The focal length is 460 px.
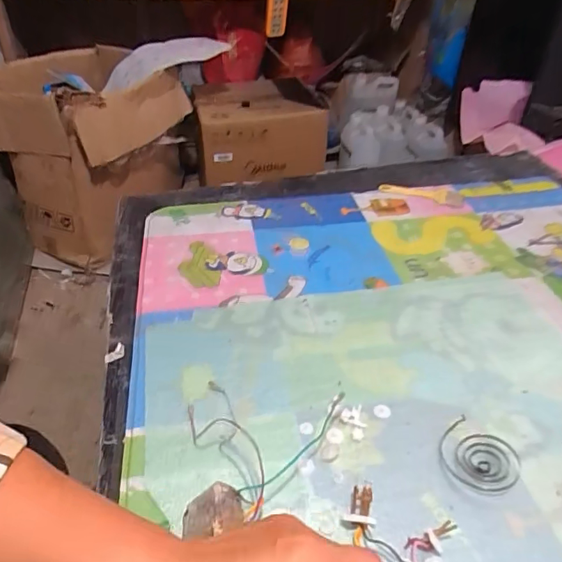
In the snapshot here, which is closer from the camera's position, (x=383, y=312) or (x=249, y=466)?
(x=249, y=466)

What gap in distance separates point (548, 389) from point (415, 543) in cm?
28.4

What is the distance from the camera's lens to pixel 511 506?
1.639 ft

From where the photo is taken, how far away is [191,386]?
1.975 feet

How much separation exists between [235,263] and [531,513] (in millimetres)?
531

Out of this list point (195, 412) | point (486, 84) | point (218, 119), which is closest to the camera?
point (195, 412)

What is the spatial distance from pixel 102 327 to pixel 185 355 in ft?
1.774

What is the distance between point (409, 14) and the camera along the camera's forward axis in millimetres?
1462

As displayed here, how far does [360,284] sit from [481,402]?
26.4 cm

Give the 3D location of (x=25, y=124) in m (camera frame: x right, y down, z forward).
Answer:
(-0.572, -0.349, 0.985)

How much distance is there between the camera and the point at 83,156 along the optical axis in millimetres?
996

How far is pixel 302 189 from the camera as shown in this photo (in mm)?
1022

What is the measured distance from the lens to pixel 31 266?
119.6 centimetres

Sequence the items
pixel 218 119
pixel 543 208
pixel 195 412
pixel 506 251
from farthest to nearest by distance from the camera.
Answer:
pixel 218 119, pixel 543 208, pixel 506 251, pixel 195 412

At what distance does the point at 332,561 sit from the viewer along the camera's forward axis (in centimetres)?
24.8

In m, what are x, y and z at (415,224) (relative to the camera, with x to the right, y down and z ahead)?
(0.261, -0.112, 0.922)

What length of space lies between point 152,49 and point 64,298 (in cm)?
67.8

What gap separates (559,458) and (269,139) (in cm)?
97.4

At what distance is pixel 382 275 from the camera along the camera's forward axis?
31.80 inches

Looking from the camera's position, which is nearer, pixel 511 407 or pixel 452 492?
pixel 452 492

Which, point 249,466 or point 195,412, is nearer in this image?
point 249,466

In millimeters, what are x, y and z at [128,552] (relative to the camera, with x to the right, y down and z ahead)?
(-84, 148, 252)

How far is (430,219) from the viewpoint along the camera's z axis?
0.929 metres
